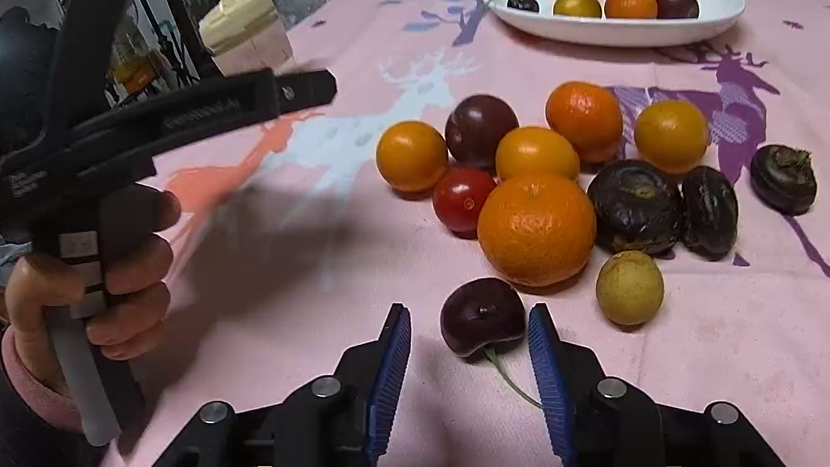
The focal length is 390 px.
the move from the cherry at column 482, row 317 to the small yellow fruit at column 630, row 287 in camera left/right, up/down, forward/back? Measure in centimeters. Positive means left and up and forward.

(-4.9, 1.0, -0.6)

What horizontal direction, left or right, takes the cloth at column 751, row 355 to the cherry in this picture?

left

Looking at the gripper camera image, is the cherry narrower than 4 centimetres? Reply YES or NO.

YES

